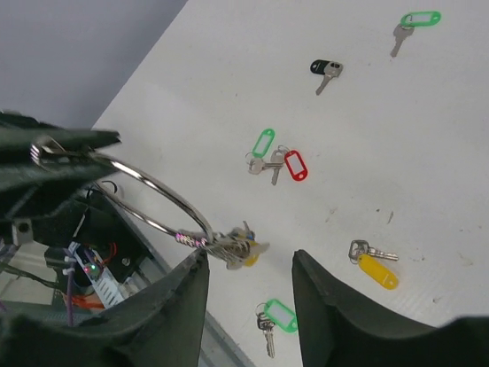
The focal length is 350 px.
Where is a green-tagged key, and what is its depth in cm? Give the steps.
Location: (415, 18)
Endpoints: (401, 19), (439, 19)
Apparent span = 439 - 401 = 38 px
Physical span ~ 4.7 cm
Distance from the camera = focal length * physical span / apparent span = 350 * 4.7 / 38 = 43.3 cm
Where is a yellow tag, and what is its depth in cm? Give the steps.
Location: (369, 265)
Endpoints: (359, 256), (396, 286)
Apparent span = sqrt((396 - 359)**2 + (286 - 256)**2) = 48 px
Physical span ~ 4.9 cm
Distance from the camera = focal length * physical span / apparent span = 350 * 4.9 / 48 = 35.7 cm
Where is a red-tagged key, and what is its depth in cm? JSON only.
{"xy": [292, 159], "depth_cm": 47.1}
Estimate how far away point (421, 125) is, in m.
0.407
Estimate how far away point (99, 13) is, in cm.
67.8
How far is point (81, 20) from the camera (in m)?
0.664
